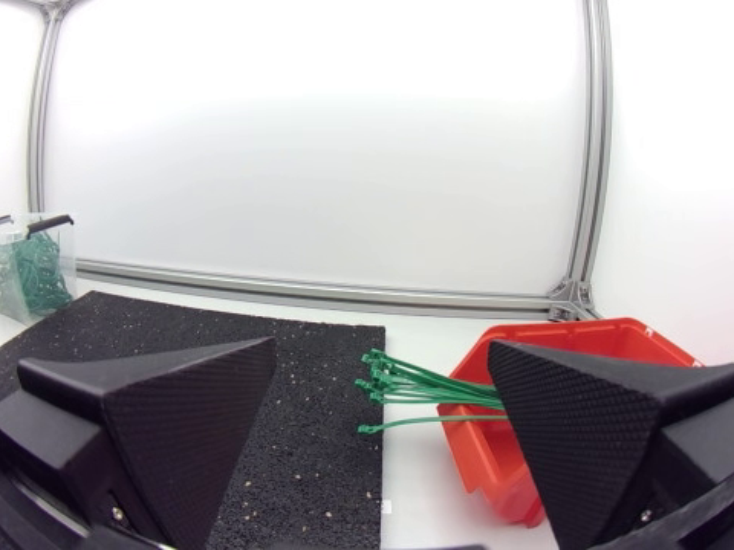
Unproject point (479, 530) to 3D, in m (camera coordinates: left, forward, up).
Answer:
(-0.085, 0.210, -0.205)

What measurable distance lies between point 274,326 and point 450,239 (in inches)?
13.38

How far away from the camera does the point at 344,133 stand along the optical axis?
0.57 m

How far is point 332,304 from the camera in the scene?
62.1 centimetres

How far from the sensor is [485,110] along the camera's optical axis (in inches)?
21.08

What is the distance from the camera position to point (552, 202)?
57.7 centimetres

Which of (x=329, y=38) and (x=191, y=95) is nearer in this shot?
(x=329, y=38)

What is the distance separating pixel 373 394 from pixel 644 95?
1.901 ft

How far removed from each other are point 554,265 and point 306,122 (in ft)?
1.77

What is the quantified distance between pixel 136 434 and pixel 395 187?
1.911 feet

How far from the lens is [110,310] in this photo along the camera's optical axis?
489 millimetres

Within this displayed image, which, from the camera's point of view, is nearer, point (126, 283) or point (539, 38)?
point (539, 38)

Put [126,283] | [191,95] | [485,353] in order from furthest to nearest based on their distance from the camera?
[126,283]
[191,95]
[485,353]

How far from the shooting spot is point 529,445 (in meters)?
0.08

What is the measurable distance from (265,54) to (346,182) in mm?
292

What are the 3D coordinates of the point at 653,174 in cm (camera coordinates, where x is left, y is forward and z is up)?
(-42.8, 37.4, 14.6)

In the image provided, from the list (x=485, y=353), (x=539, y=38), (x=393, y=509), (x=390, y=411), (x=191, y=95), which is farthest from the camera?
(x=191, y=95)

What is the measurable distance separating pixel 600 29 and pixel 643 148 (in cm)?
26.2

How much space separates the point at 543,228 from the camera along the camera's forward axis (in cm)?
59.4

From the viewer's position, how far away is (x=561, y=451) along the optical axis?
0.06 m

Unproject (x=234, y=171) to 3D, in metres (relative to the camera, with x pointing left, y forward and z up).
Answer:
(0.249, 0.597, 0.189)

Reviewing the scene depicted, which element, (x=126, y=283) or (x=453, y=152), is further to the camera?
(x=126, y=283)

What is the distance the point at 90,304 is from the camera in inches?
19.64
